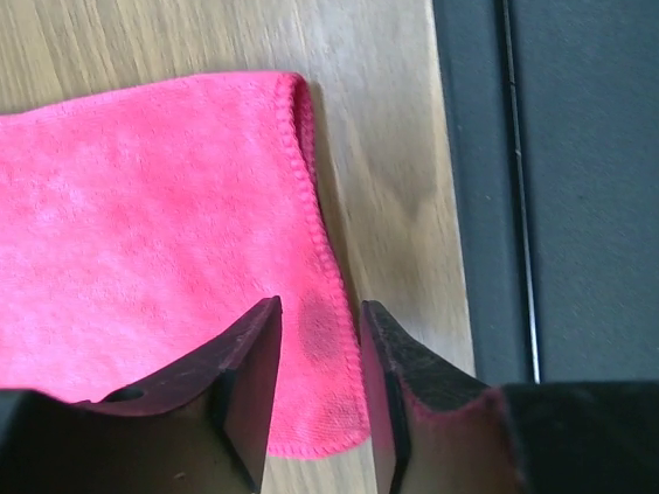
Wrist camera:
Operator: Please estimate how far the spot at column 293, row 167 lies from the spot at column 522, row 146. [cm] Return JSON.
Robot: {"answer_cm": 7.5}
Operator: the camera and the spot at column 293, row 167 more than 7.4 centimeters apart? Return JSON.
Robot: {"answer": true}
Operator: how much deeper in the frame is the spot at column 643, row 254 than the spot at column 199, row 456
[cm] Return JSON.
Robot: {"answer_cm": 7.8}
Operator: Can you tell me whether the spot at column 522, row 146 or the spot at column 145, row 178 is closer to the camera? Return JSON.
Robot: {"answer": "spot at column 522, row 146"}
